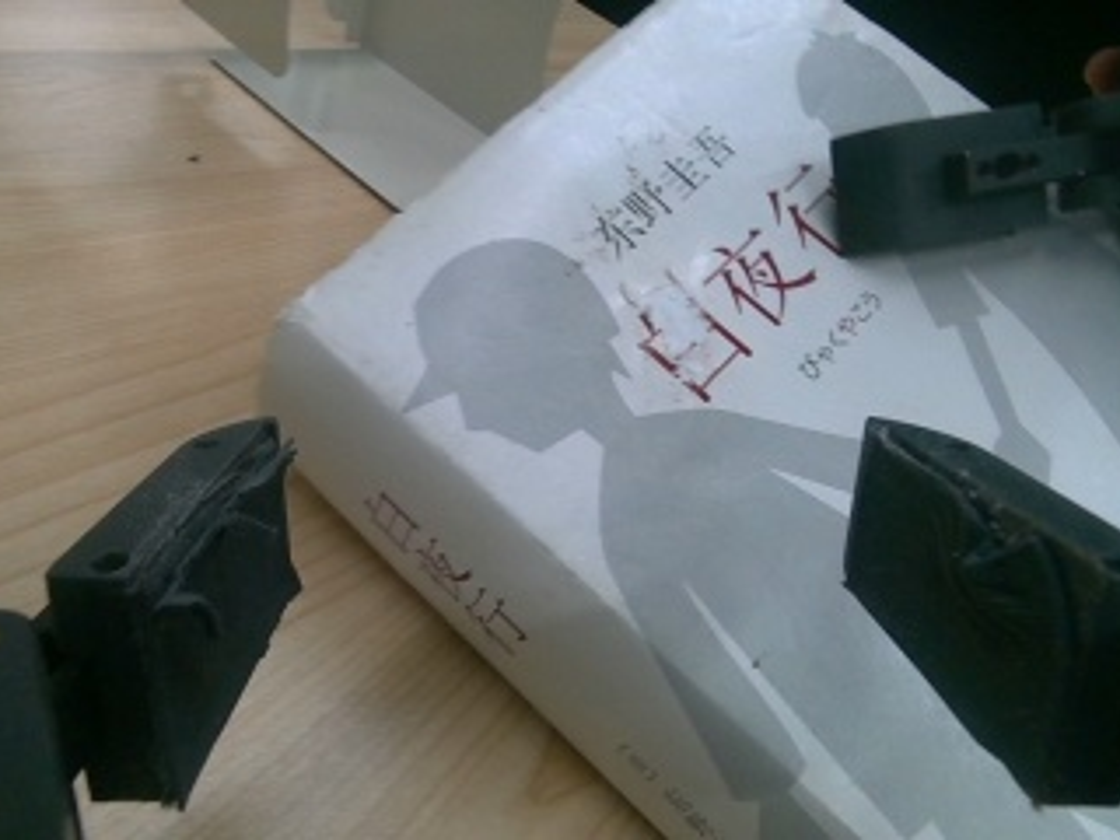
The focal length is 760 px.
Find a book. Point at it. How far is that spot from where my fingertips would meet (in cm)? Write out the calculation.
Where the fingertips would meet: at (551, 470), depth ≈ 11.4 cm
Book: at (582, 376), depth ≈ 14.2 cm
Ahead = object depth − fingertip depth = 14.2 − 11.4 = 2.8 cm
Right of the fingertips ≈ 0.8 cm
Down from the fingertips ≈ -1.6 cm
Total distance = √(ahead² + right² + down²) = √(2.8² + 0.8² + (-1.6)²) = 3.3 cm
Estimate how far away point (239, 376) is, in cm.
19.6
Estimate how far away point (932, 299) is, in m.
0.158
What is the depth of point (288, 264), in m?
0.235
